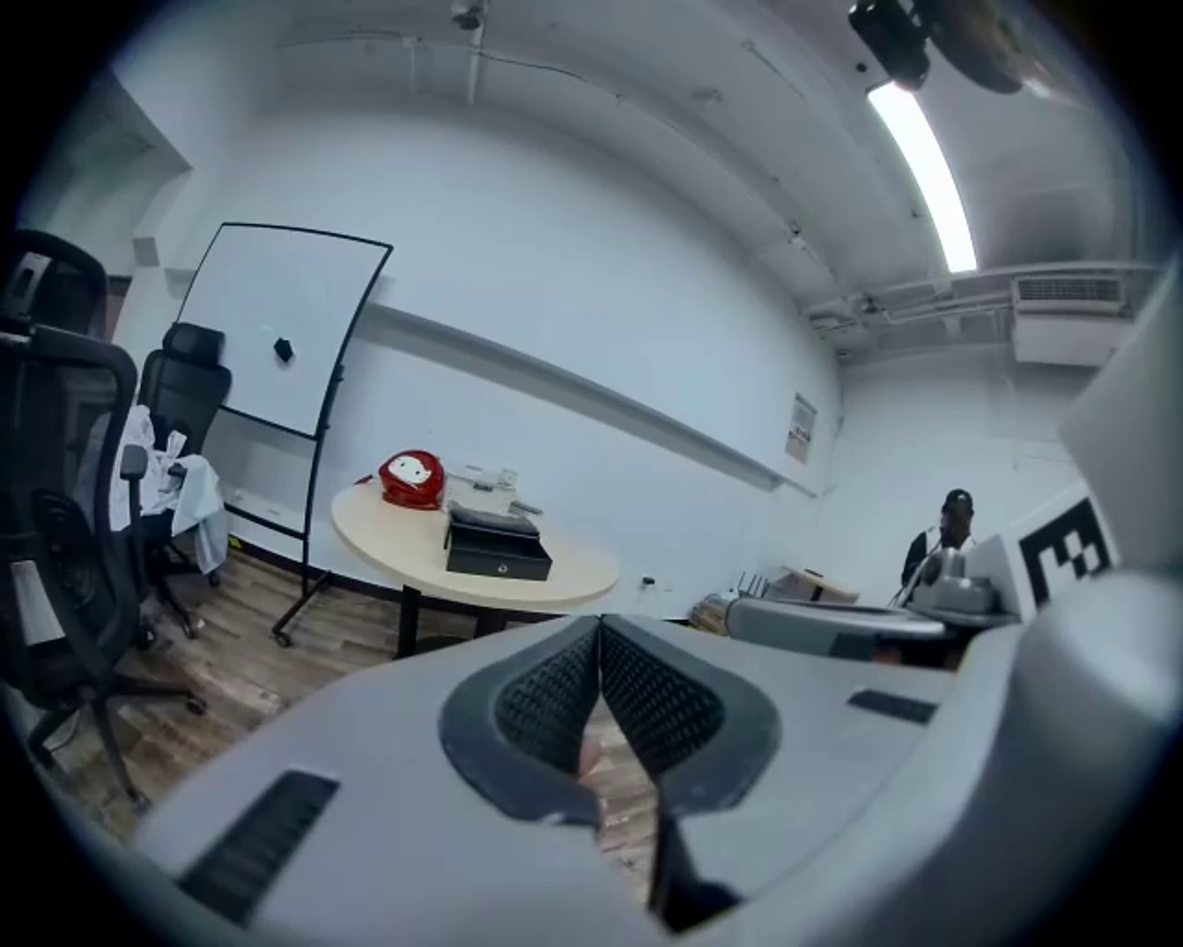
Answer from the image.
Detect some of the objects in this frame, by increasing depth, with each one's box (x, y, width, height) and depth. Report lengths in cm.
1. black box: [445, 507, 108, 74]; 65.6 cm
2. red helmet: [379, 449, 66, 61]; 82.9 cm
3. framed wall poster: [786, 396, 31, 68]; 213.4 cm

